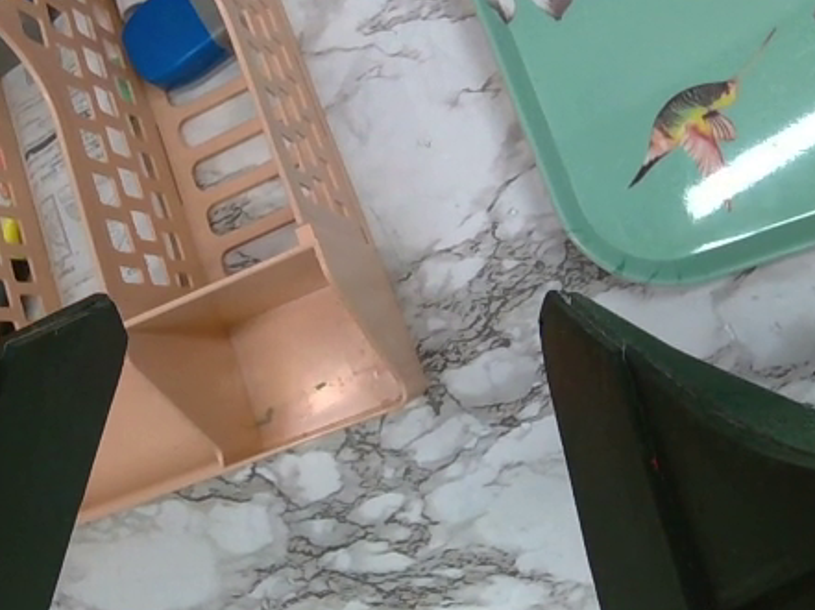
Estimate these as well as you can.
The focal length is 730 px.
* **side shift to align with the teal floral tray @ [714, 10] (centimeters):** 15.5 right
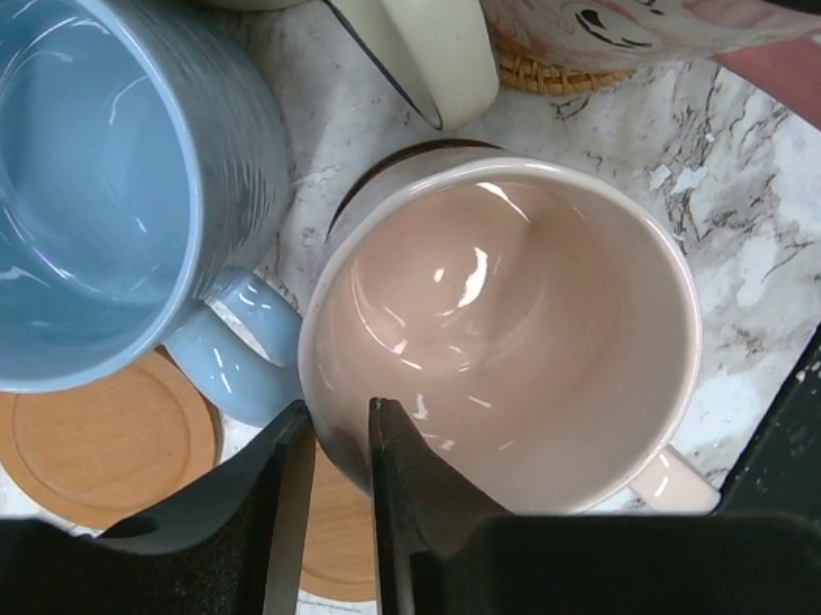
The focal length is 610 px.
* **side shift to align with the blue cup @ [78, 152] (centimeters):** 8.7 left
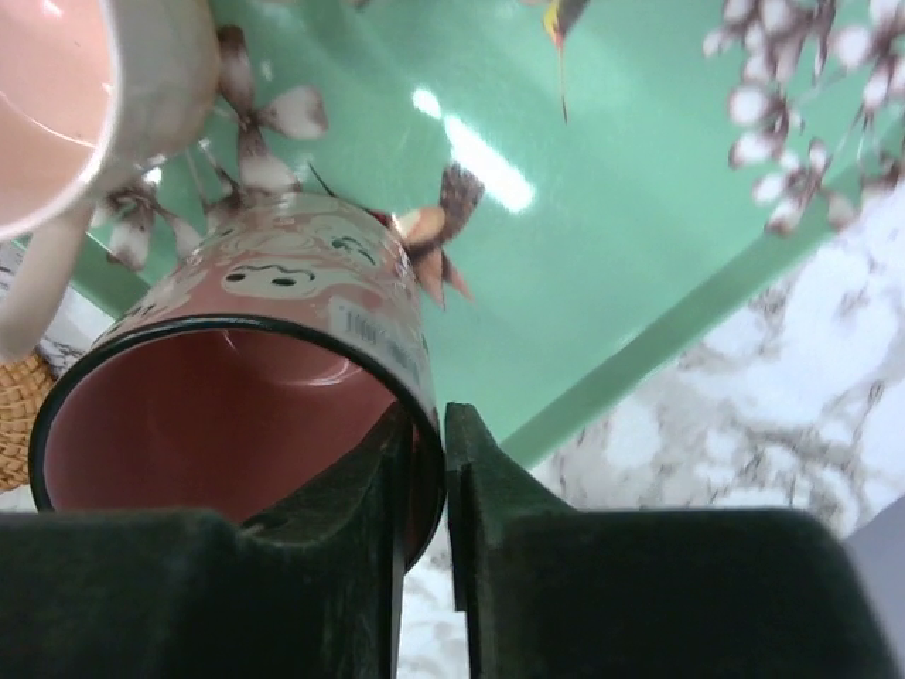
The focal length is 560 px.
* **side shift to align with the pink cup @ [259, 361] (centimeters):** 6.2 left
